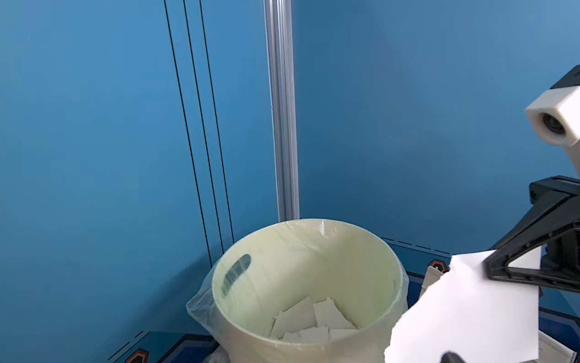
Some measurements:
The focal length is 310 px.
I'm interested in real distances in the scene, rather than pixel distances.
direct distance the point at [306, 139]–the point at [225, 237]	11.8 inches
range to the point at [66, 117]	16.8 inches
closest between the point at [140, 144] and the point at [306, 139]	the point at [140, 144]
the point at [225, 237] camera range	27.8 inches
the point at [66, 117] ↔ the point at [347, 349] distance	16.6 inches
